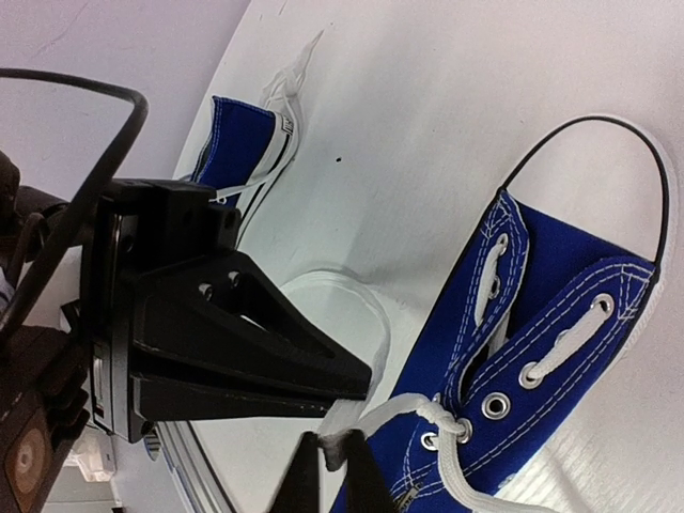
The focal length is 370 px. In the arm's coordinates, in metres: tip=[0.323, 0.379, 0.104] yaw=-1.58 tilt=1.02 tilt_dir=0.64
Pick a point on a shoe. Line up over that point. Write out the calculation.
Shoe: pixel (552, 291)
Spot straight below the gripper: (342, 441)
Error right in the image ≈ 0.047 m
Error up in the image ≈ 0.043 m
Image right, in the arm's axes = (cos(yaw), sin(yaw)) = (cos(-1.58), sin(-1.58)) = (-0.009, -1.000)
Image up, in the arm's axes = (-sin(yaw), cos(yaw)) = (1.000, -0.009)
Move = error right × image right + error up × image up = 0.047 × (-0.009, -1.000) + 0.043 × (1.000, -0.009) = (0.043, -0.047) m
New position = tip + move = (0.323, 0.379) + (0.043, -0.047) = (0.366, 0.332) m
Distance to move = √(0.043² + (-0.047)²) = 0.064 m
Lined up before the move (within 0.02 m)? 0.064 ≥ 0.02, so no
